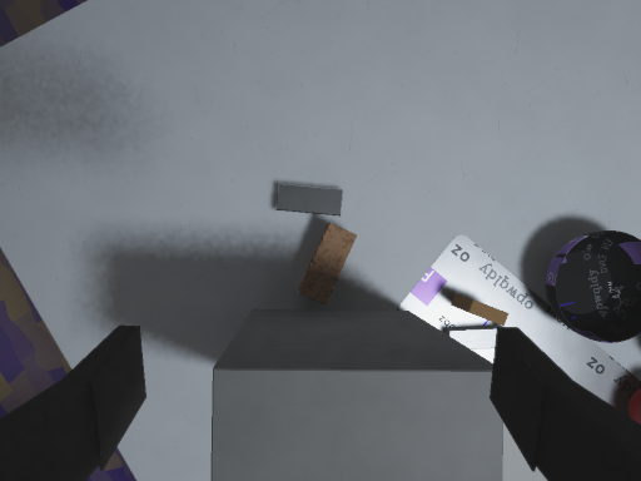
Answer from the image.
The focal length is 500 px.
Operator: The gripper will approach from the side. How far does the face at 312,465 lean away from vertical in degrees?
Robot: 90 degrees.
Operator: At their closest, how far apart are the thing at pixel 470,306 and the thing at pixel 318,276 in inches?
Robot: 5 in.
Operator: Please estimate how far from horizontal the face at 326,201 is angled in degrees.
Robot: 0 degrees.
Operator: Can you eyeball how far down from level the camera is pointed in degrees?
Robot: 87 degrees.
